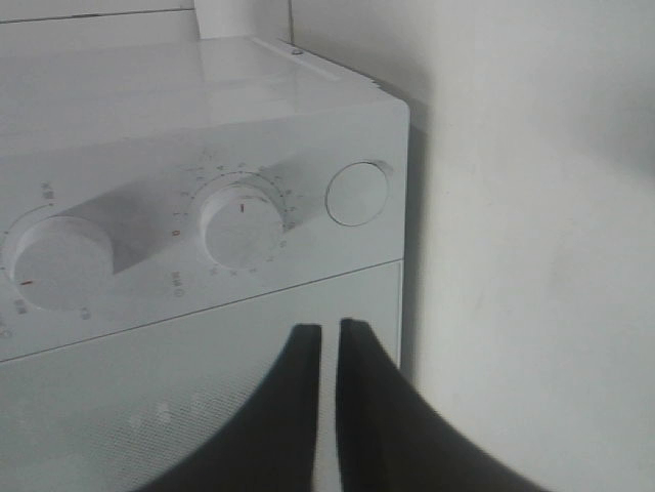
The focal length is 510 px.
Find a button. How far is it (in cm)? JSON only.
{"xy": [356, 192], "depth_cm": 24.7}
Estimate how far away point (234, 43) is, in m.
0.40
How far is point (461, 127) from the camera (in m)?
0.23
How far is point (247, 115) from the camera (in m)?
0.22
